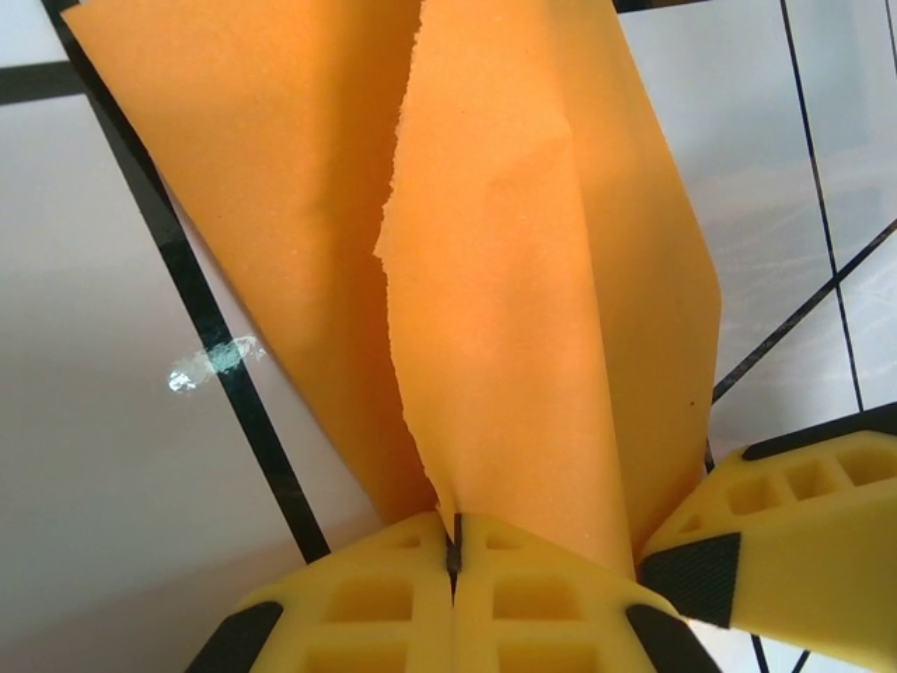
In the wrist camera image, pointing straight at the orange paper plane at [519, 279] requires the gripper to move up.
In the photo, the orange paper plane at [519, 279] is found to the right of the gripper.
Depth-wise, along the approach, the orange paper plane at [519, 279] lies in front of the fingers by 0.7 in.
